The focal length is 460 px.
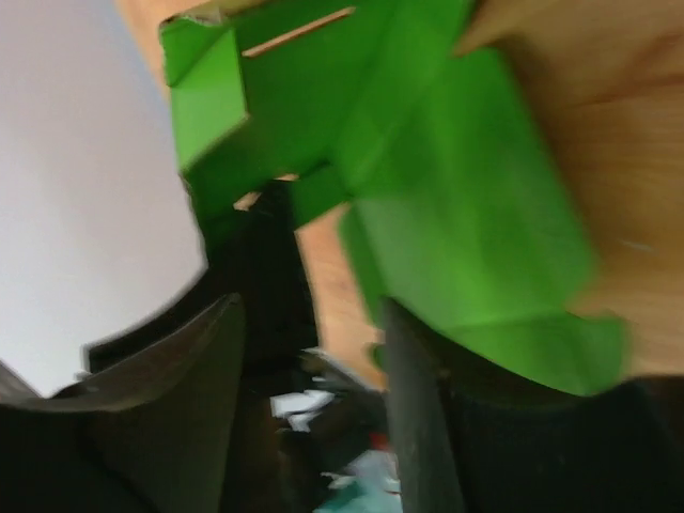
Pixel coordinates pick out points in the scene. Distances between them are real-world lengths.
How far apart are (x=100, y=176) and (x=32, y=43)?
0.635 ft

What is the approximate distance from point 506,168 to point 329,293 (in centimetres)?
25.5

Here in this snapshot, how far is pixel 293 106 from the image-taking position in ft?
0.557

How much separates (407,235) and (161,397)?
0.477ft

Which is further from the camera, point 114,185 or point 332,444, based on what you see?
point 114,185

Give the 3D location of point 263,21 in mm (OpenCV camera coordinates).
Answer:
(-23, -67, 129)

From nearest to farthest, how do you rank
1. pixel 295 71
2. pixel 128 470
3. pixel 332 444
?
pixel 128 470 < pixel 295 71 < pixel 332 444

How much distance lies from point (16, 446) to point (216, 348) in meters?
0.075

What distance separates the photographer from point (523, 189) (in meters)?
0.134

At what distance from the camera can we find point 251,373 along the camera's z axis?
0.648 ft

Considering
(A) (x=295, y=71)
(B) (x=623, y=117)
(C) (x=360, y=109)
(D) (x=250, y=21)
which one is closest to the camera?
(B) (x=623, y=117)

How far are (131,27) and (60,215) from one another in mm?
270

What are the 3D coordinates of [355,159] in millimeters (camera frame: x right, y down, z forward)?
(6, -45, 215)

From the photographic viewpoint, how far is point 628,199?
11.5cm

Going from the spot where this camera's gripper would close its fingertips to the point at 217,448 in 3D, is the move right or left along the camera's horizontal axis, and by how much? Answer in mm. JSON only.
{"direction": "left", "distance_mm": 18}

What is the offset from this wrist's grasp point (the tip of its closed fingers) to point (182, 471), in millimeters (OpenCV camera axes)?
(-17, 27, -58)

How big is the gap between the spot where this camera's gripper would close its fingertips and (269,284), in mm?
71

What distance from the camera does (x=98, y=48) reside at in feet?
2.009

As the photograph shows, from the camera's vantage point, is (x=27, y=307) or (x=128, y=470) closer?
(x=128, y=470)

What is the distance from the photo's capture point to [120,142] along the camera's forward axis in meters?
0.631

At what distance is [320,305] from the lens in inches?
16.80

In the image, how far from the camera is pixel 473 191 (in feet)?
0.504

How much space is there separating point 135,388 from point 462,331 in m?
0.154

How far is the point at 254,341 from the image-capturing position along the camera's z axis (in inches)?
7.93

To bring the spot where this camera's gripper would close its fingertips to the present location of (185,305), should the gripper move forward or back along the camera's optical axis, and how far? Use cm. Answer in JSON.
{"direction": "forward", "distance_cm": 4.8}

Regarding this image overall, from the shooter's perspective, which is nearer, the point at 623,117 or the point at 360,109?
the point at 623,117

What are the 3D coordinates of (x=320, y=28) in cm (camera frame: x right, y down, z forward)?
(-0.7, -7.0, 14.0)
